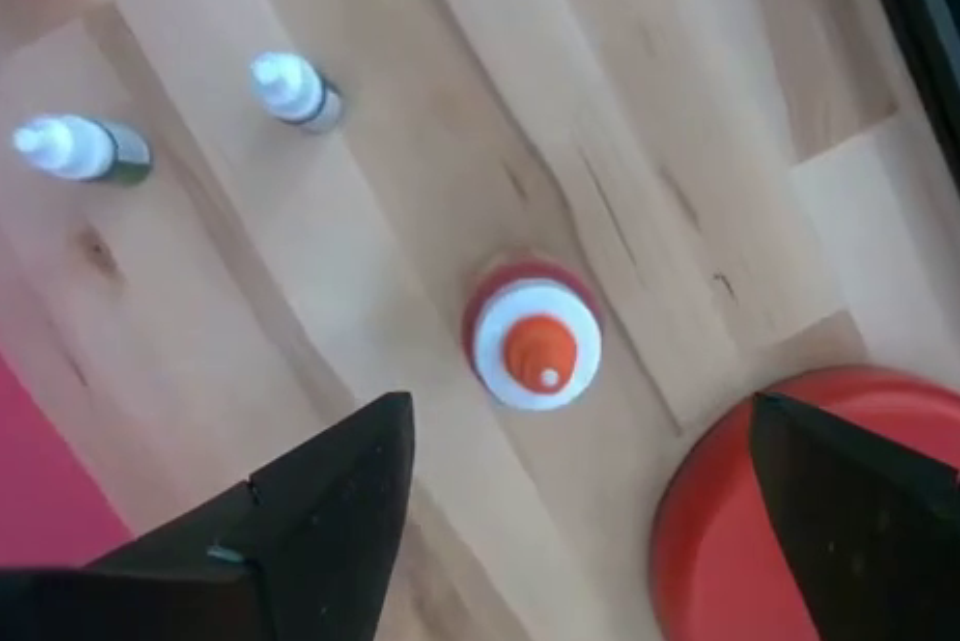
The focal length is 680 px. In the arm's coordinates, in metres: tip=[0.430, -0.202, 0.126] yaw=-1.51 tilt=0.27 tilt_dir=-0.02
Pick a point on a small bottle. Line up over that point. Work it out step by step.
Small bottle: pixel (83, 150)
Where the gripper would land: (583, 394)
Gap right in the image: about -0.136 m
Gap up in the image: about 0.058 m
Image right, in the arm's axes = (cos(yaw), sin(yaw)) = (cos(-1.51), sin(-1.51)) = (0.061, -0.998)
Image up, in the arm's axes = (-sin(yaw), cos(yaw)) = (0.998, 0.061)
Move = gap right * image right + gap up * image up = -0.136 * (0.061, -0.998) + 0.058 * (0.998, 0.061) = (0.050, 0.139) m
Target = tip + move = (0.430, -0.202) + (0.050, 0.139) = (0.480, -0.063) m
Distance to move = sqrt(0.050^2 + 0.139^2) = 0.148 m
Lined up before the move (within 0.02 m)? 0.148 >= 0.02, so no
